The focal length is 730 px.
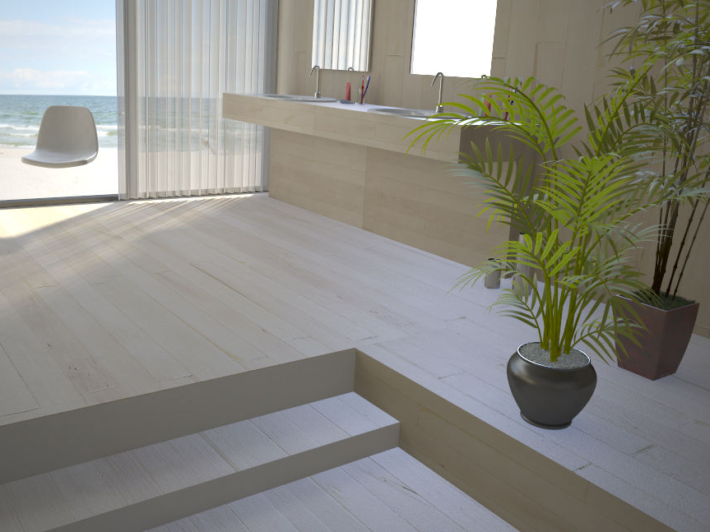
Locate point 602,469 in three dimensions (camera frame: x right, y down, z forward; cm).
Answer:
(65, 54, 196)

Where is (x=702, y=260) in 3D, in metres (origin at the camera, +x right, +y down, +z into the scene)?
(1.42, -0.02, 2.99)

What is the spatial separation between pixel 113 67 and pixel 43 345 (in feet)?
42.4

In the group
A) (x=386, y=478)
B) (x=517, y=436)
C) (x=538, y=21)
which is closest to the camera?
(x=517, y=436)

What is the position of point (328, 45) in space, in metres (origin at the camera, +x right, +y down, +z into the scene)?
(-0.18, -1.50, 4.88)

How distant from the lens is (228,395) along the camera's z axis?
240 cm

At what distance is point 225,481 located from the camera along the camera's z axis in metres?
2.14

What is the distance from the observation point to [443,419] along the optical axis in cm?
233

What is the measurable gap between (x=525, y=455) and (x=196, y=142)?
3.78 meters

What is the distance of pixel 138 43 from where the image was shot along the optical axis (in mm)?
4789

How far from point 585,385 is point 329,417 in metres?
0.88

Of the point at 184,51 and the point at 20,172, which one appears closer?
the point at 184,51

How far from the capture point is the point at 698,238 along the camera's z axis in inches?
117

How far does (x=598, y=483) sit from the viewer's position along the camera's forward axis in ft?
6.20

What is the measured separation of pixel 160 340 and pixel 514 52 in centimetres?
225

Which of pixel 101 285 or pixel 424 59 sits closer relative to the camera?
pixel 101 285

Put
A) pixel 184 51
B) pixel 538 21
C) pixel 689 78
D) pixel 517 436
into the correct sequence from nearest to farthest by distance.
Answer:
pixel 517 436
pixel 689 78
pixel 538 21
pixel 184 51

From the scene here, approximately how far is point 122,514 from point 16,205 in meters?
3.29

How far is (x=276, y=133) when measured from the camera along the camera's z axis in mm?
5345

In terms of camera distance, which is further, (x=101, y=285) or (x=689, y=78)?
(x=101, y=285)

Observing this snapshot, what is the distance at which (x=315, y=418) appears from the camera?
250 cm

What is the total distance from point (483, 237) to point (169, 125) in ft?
8.13

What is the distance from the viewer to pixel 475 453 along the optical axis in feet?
7.31
